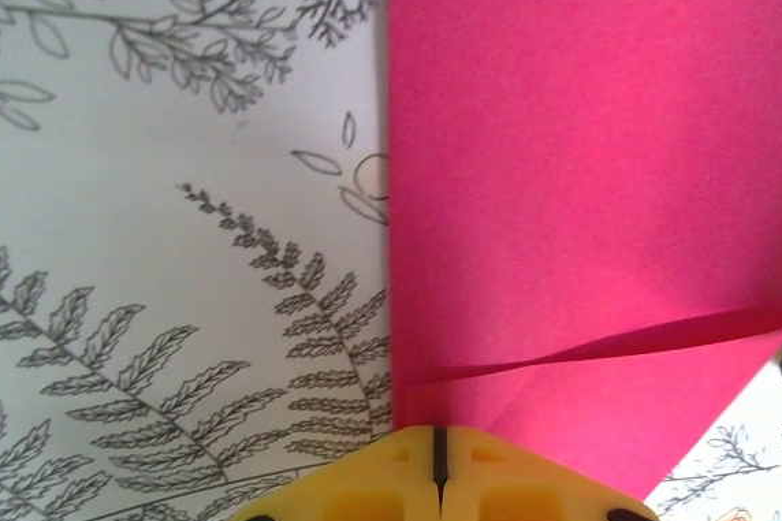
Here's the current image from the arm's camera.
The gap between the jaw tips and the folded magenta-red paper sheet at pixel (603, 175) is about 57 mm.
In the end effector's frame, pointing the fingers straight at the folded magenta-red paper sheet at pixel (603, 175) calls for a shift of 29 mm right and 44 mm up.
